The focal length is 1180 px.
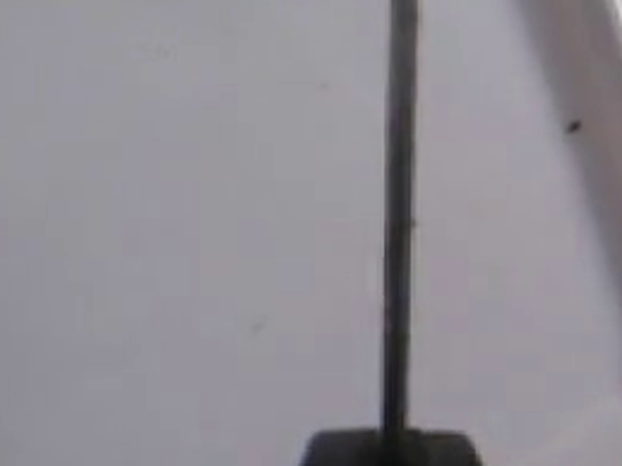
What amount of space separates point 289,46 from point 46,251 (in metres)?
0.06

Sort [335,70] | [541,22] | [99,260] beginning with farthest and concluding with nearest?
[541,22]
[335,70]
[99,260]

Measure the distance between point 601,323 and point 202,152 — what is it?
0.334 feet

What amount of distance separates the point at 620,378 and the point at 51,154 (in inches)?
5.38

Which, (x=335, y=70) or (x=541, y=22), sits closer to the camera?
(x=335, y=70)

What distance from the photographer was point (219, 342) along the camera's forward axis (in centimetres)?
22.2

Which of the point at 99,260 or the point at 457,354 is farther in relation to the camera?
the point at 457,354

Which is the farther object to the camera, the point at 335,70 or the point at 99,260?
the point at 335,70

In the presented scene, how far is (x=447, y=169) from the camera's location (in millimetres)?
244

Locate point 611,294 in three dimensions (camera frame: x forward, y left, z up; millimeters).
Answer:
(264, -68, -14)

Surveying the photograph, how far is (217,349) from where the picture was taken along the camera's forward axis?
8.72 inches

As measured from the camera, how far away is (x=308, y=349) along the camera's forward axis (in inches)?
9.06

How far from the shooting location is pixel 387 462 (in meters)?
0.11

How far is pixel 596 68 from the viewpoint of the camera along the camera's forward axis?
0.26 m

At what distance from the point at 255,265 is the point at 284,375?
0.02 meters

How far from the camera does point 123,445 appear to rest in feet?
0.70

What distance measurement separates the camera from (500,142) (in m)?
0.25

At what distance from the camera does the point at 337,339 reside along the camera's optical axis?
23.3 centimetres

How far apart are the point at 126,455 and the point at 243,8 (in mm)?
85

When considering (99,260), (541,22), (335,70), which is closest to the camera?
(99,260)

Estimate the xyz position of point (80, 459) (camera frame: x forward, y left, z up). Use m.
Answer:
(0.211, 0.040, -0.039)

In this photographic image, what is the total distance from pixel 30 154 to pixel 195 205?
31 mm

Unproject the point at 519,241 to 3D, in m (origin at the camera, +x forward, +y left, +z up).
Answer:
(0.252, -0.045, -0.002)
